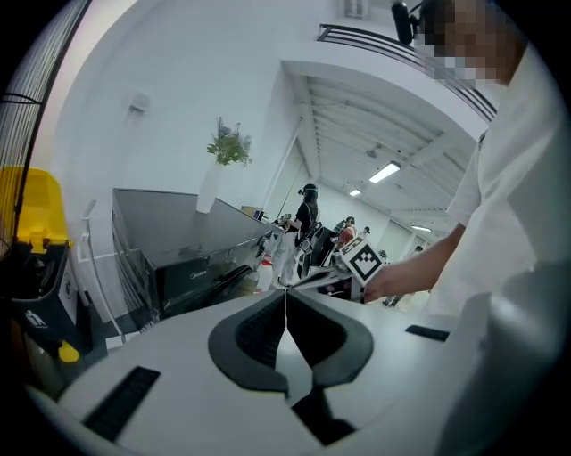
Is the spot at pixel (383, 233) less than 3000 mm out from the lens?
no
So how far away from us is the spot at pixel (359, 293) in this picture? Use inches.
approximately 8.8 in
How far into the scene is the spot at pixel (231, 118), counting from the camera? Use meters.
approximately 0.900 m
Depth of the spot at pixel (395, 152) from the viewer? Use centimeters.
approximately 168.1 cm
